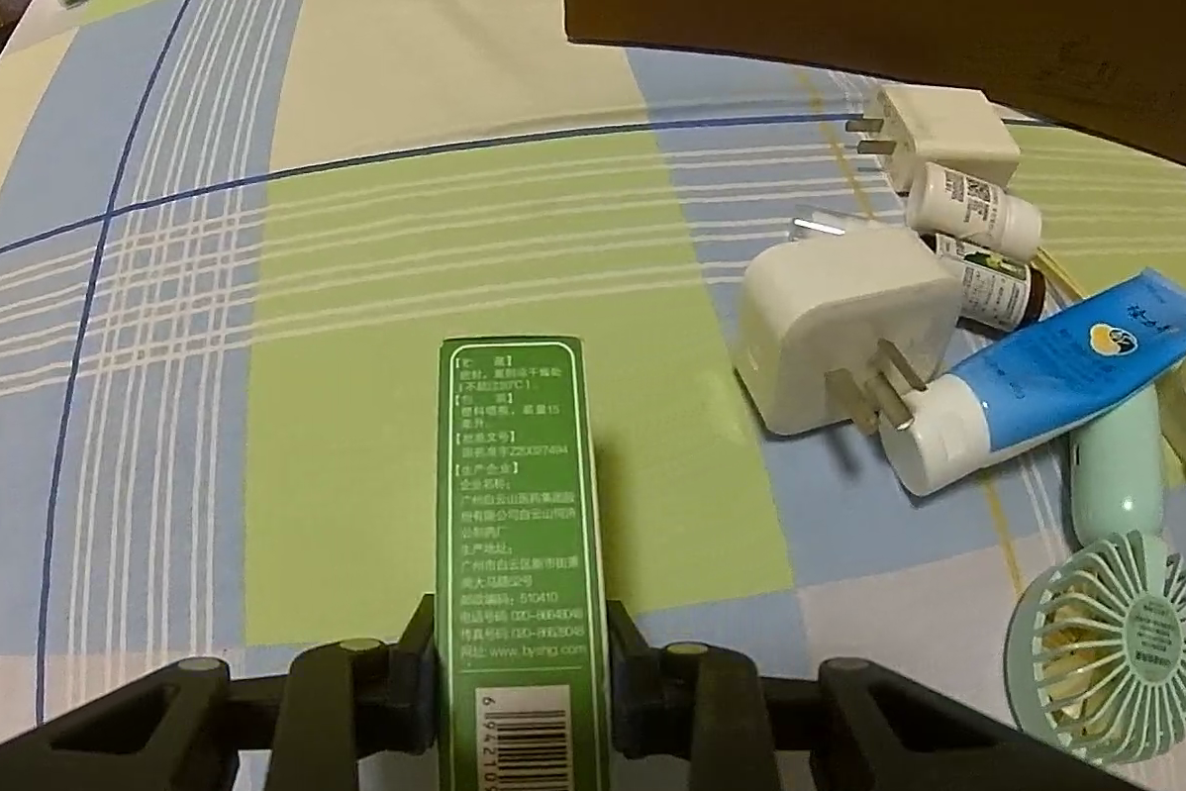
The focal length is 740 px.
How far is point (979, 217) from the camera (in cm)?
20.7
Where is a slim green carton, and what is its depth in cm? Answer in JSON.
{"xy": [520, 520], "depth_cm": 13.1}
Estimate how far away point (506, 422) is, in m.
0.14
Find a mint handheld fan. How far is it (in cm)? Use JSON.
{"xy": [1112, 648], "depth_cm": 13.5}
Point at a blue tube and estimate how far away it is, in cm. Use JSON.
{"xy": [1047, 381], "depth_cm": 17.0}
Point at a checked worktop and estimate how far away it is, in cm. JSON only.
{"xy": [364, 252], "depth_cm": 23.9}
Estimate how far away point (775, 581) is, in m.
0.18
